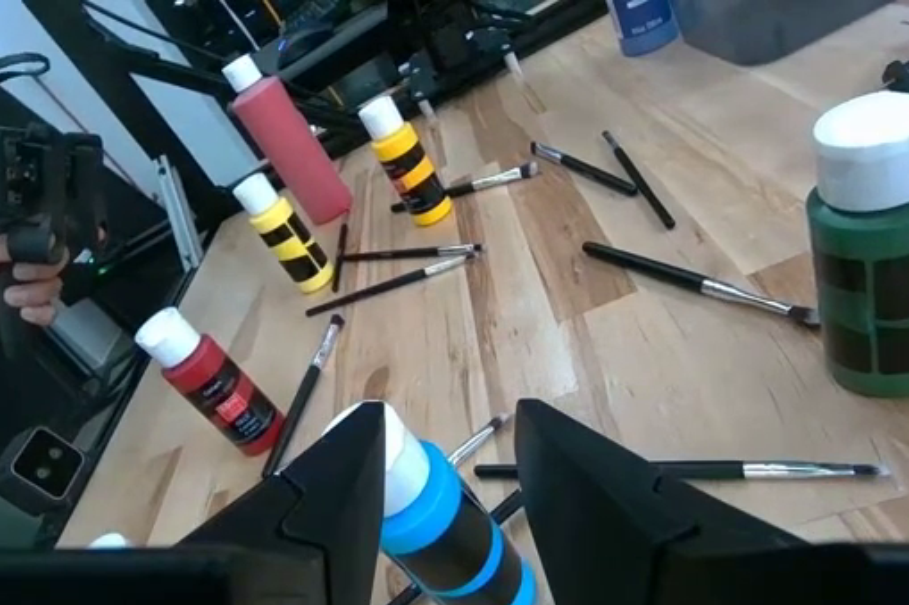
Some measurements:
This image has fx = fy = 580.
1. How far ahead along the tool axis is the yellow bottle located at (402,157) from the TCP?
35.3 cm
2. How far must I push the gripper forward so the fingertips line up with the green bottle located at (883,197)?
6.2 cm
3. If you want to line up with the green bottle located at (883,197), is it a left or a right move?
Right
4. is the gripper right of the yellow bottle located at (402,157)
Yes
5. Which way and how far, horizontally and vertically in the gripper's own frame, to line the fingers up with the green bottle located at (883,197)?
11.9 cm right / 3.3 cm up
